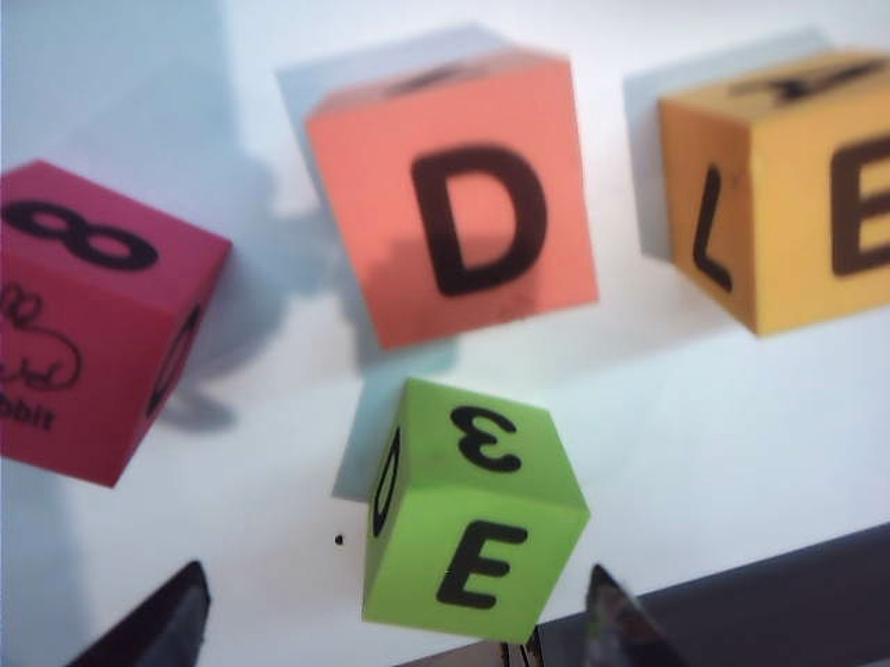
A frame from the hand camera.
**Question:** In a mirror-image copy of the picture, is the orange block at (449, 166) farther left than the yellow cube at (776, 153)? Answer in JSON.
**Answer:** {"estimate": "no"}

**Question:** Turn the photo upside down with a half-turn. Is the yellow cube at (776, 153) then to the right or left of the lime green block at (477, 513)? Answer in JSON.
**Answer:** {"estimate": "left"}

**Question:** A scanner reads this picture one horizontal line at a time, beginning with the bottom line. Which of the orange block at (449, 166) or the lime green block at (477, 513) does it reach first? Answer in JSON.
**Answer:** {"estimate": "the lime green block"}

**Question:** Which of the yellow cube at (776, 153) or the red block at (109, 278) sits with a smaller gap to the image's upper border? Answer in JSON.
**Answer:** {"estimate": "the yellow cube"}

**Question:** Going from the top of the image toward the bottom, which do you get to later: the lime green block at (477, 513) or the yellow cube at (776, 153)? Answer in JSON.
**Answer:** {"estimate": "the lime green block"}

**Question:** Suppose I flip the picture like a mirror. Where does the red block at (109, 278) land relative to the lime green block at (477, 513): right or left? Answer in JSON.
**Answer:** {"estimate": "right"}

